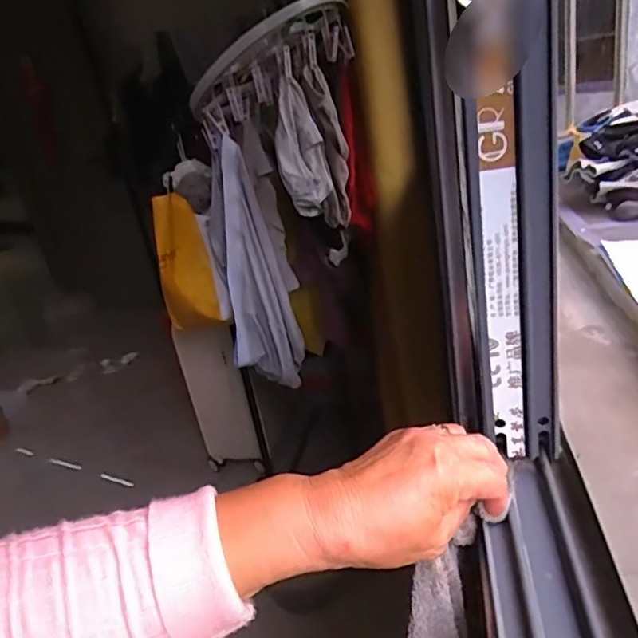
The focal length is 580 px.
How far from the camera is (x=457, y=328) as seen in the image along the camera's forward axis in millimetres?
404

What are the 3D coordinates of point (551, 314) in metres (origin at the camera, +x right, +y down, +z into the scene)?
(0.146, -0.003, 0.361)

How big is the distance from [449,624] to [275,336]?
92.3 cm

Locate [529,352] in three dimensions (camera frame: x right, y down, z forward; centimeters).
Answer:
(13.6, 2.1, 37.2)

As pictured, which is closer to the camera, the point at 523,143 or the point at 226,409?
the point at 523,143

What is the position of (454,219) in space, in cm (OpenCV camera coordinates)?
(8.5, -6.2, 36.1)

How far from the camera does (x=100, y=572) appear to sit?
0.289 meters

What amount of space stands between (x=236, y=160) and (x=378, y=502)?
969 millimetres

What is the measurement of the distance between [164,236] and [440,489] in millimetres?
1239

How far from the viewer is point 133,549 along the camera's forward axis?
0.296m

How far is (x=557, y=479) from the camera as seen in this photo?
15.49 inches

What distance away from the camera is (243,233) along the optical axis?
116.1 centimetres

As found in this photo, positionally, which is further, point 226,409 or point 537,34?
point 226,409

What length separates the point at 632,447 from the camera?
0.428 m

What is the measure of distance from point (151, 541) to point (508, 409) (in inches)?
9.54

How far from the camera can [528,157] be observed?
322 millimetres

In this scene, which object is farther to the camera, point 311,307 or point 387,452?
point 311,307

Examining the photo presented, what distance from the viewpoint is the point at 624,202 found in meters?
0.810

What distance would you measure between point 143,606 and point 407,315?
1.338 meters

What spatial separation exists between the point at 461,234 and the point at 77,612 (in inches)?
11.66

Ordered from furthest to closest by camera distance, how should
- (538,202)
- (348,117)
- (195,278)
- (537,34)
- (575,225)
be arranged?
(195,278)
(348,117)
(575,225)
(538,202)
(537,34)

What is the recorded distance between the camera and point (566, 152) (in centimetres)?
114.3

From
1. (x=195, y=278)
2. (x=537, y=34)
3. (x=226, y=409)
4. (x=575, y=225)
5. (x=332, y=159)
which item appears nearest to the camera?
(x=537, y=34)
